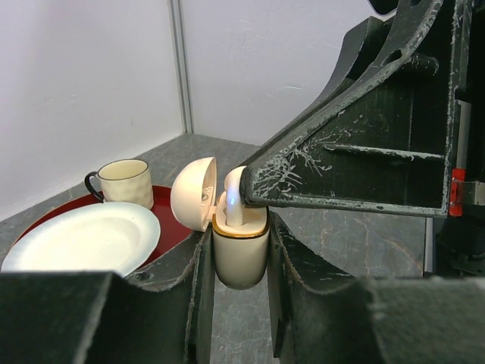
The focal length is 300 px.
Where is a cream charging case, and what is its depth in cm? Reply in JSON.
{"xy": [239, 246], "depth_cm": 10.6}
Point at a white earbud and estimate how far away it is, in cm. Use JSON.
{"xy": [235, 211], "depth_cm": 11.0}
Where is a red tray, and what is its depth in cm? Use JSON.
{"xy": [174, 231], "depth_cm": 51.5}
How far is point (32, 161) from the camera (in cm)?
61.5
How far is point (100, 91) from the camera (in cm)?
71.6
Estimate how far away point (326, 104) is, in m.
0.140
